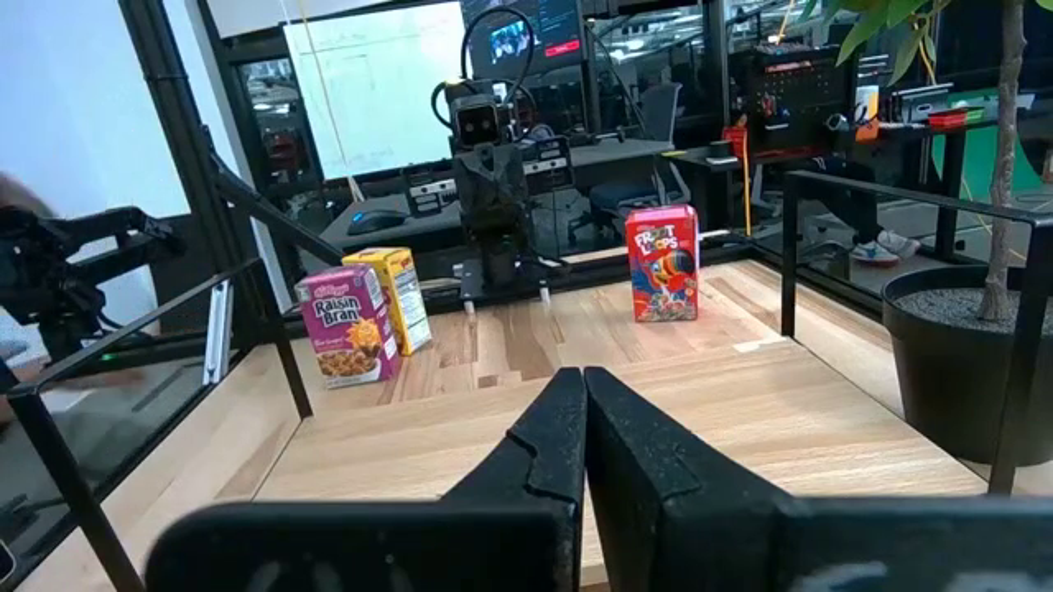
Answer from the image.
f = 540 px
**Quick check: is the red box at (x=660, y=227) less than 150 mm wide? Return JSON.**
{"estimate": true}

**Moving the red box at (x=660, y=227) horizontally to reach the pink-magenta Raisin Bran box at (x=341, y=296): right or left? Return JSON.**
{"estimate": "left"}

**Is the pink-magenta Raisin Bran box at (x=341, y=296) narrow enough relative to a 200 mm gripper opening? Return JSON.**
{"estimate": true}

